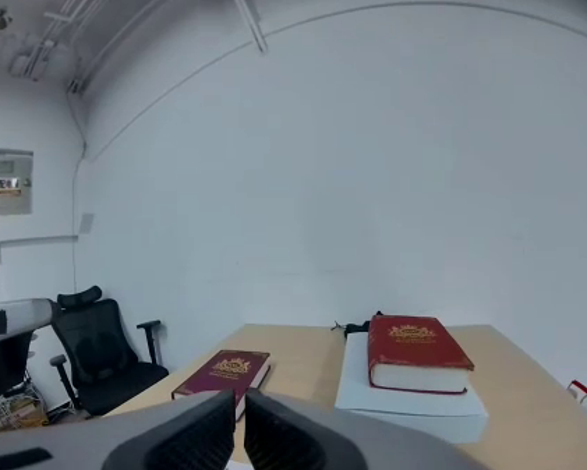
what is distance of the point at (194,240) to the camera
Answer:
96.5cm
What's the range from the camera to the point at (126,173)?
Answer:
114.2cm
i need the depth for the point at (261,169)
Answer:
88.2cm
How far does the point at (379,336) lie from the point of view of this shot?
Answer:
41.8cm
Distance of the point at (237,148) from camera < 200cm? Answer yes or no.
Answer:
yes
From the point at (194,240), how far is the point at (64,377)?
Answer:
98.3cm
